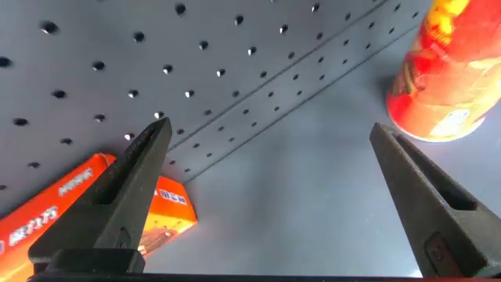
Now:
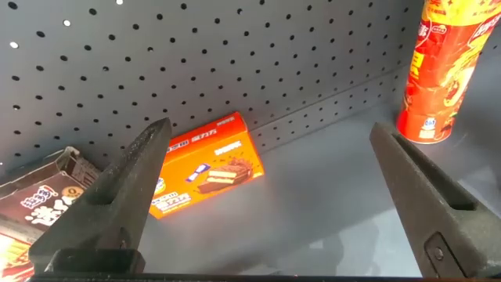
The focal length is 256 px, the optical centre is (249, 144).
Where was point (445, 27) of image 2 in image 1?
out of view
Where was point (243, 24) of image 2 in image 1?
out of view
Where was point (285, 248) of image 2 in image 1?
out of view
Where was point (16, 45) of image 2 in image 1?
out of view
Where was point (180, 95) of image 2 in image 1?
out of view
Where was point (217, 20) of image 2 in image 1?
out of view
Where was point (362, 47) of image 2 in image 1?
out of view
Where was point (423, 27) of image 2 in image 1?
out of view
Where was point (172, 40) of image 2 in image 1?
out of view
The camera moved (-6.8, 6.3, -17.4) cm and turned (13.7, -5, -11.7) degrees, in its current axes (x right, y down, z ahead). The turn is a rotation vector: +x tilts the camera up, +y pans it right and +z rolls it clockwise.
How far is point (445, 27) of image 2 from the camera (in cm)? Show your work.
Same point in image 1: out of view, so can't triangulate
Depth: about 22.9 cm
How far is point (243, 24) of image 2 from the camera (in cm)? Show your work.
Same point in image 1: out of view, so can't triangulate
Depth: about 25.9 cm
